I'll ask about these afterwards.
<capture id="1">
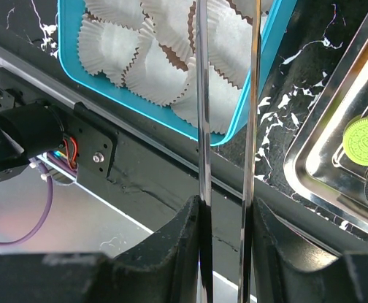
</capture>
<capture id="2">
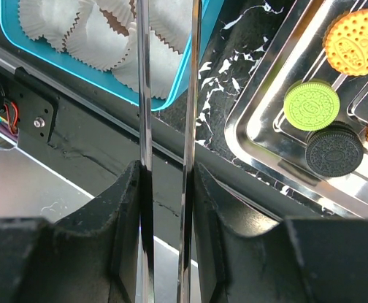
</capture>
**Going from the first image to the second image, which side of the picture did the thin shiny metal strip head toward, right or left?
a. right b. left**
b

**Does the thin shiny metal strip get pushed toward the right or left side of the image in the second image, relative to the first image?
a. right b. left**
b

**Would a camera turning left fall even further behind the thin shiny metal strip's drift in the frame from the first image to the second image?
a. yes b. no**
b

